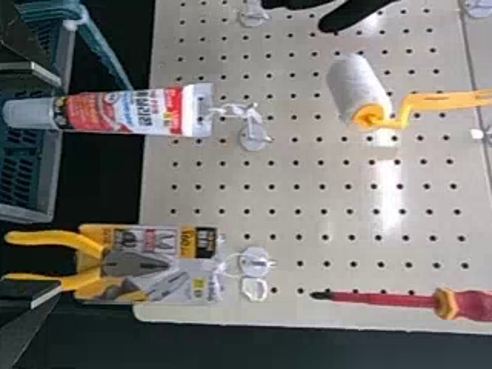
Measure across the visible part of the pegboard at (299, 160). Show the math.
Real size: about 39.6 cm
Opposite edges: (145, 156), (486, 167)
Size in the image = sqrt((486 - 145)^2 + (167 - 156)^2) = 341 px
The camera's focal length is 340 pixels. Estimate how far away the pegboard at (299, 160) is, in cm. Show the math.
Distance = focal length * real size / size in the image = 340 * 39.6 / 341 = 39.5 cm
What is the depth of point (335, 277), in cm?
36.3
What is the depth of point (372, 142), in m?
0.394
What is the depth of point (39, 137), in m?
0.437
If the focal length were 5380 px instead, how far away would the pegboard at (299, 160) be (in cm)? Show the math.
Distance = focal length * real size / size in the image = 5380 * 39.6 / 341 = 624.8 cm
